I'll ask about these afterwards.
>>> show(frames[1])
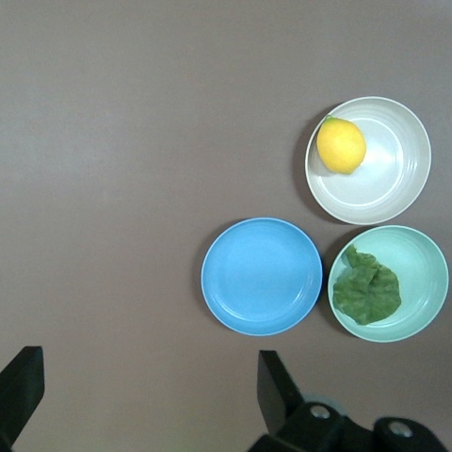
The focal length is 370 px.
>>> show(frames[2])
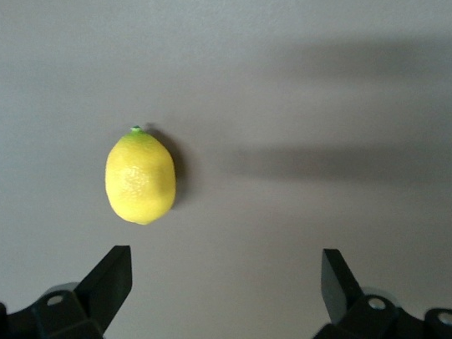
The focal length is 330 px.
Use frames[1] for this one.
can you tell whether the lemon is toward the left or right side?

right

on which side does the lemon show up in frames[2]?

left

